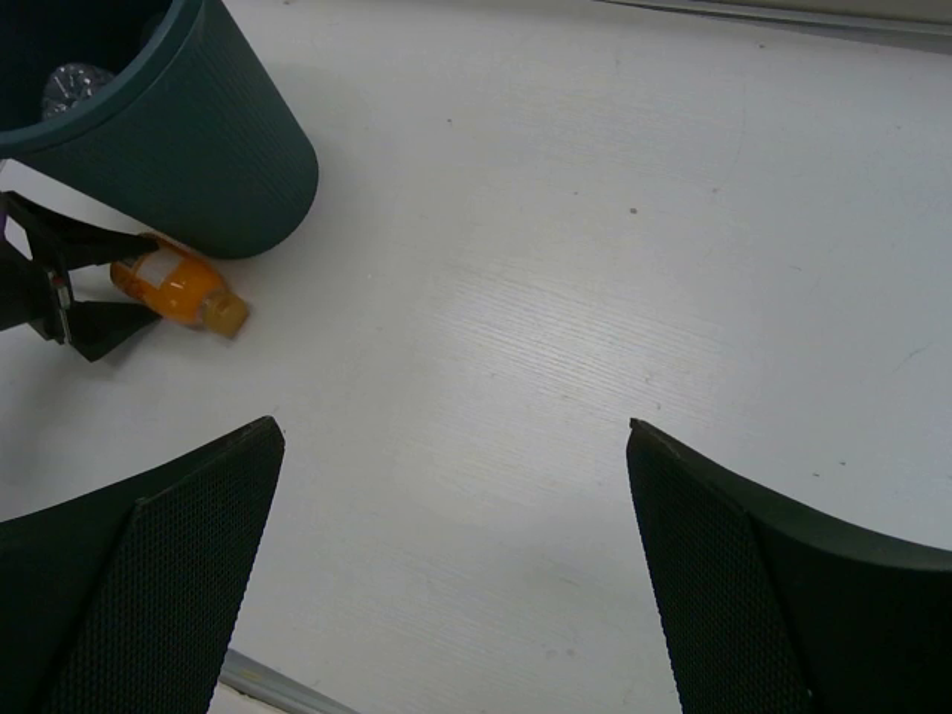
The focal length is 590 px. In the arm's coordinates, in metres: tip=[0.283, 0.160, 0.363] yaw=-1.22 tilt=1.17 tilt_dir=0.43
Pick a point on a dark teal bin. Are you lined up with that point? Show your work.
Dark teal bin: at (189, 142)
Going straight down, the gripper lands at: (546, 498)
Gap right in the picture ≈ -0.234 m
Gap up in the picture ≈ 0.239 m
Picture right, in the arm's axes = (cos(yaw), sin(yaw)) = (cos(-1.22), sin(-1.22)) = (0.344, -0.939)
Picture up, in the arm's axes = (-sin(yaw), cos(yaw)) = (0.939, 0.344)
Move = gap right × picture right + gap up × picture up = -0.234 × (0.344, -0.939) + 0.239 × (0.939, 0.344) = (0.144, 0.302) m
Goal = tip + move = (0.283, 0.160) + (0.144, 0.302) = (0.427, 0.462) m
Distance to move = √(0.144² + 0.302²) = 0.335 m
Lined up (within 0.02 m)? 0.335 ≥ 0.02, so no
